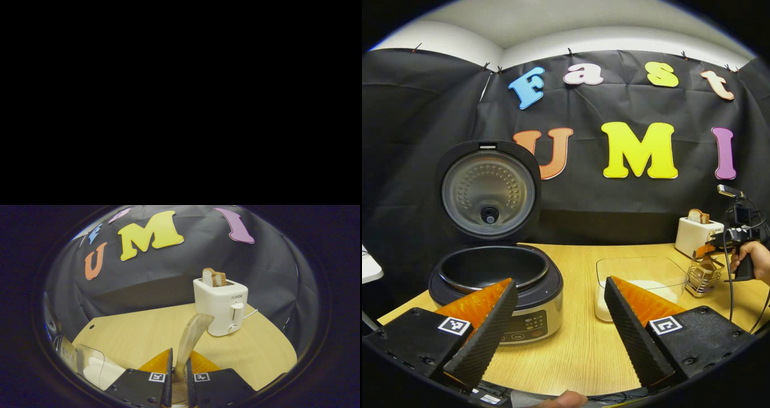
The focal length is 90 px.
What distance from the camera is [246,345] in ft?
0.653

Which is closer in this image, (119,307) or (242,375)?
(242,375)

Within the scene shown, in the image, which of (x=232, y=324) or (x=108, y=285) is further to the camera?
(x=108, y=285)

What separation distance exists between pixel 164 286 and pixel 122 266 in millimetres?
282

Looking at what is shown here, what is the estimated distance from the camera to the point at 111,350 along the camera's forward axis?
23.7 centimetres

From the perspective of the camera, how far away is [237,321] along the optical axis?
0.236 metres

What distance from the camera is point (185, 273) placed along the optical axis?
40.8 centimetres

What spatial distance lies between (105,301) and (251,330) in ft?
2.759

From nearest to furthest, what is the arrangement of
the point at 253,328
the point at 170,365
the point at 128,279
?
the point at 170,365, the point at 253,328, the point at 128,279

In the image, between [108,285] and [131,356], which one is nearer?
[131,356]

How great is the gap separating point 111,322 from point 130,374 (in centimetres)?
51.3

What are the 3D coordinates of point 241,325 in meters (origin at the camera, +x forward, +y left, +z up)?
(0.277, -0.219, -0.071)

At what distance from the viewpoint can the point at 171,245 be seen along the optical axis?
34.8 cm

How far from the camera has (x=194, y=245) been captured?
13.07 inches

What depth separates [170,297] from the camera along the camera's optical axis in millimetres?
481

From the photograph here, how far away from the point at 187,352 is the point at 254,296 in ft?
1.775

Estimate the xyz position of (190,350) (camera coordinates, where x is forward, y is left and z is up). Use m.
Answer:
(0.098, -0.012, -0.057)

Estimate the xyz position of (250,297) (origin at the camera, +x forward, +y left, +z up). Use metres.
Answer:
(0.432, -0.399, 0.066)

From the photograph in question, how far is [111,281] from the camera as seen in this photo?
45.3 centimetres

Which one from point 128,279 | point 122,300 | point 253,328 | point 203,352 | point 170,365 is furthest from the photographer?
point 122,300

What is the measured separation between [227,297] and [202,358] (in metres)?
0.166

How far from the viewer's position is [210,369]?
0.250 ft

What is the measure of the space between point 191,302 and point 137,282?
308 millimetres
